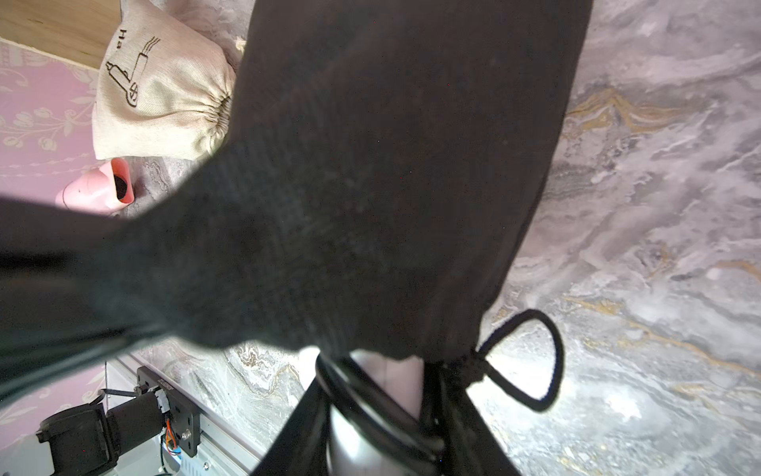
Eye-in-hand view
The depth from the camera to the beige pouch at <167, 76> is 26 cm.
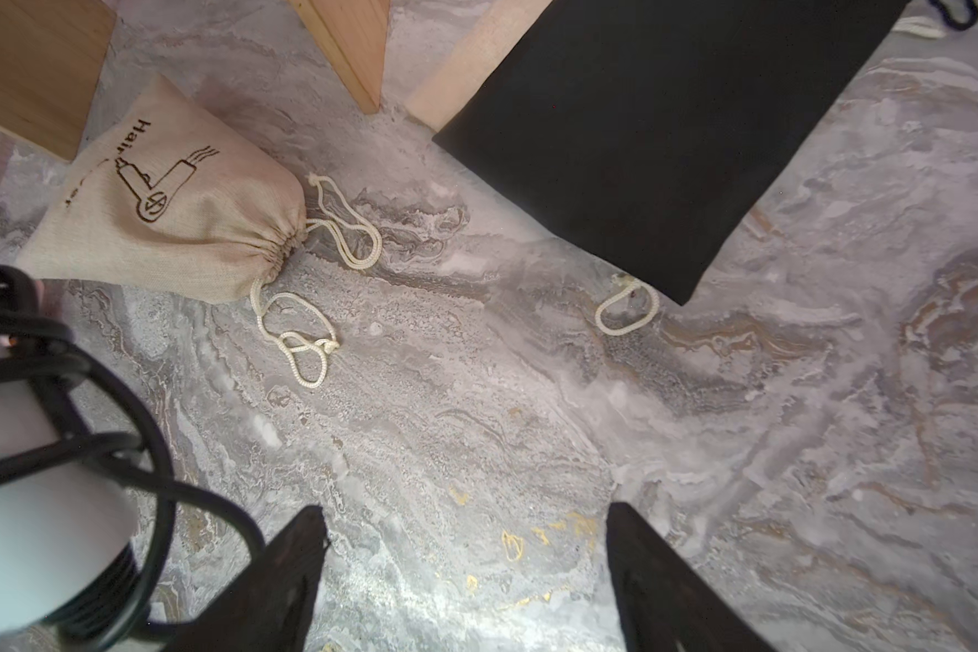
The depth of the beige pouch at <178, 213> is 27 cm.
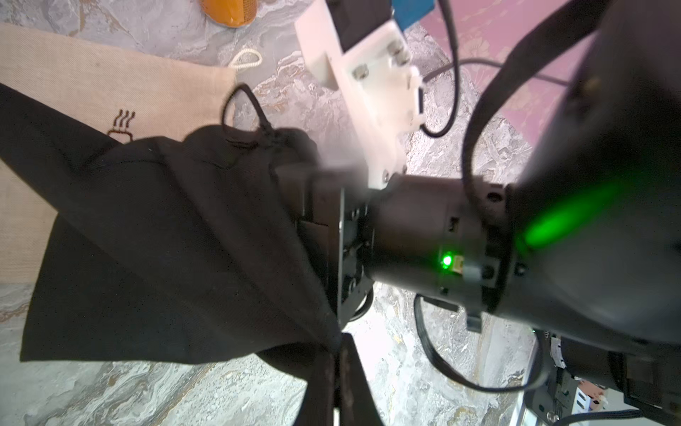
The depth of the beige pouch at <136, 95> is 23 cm.
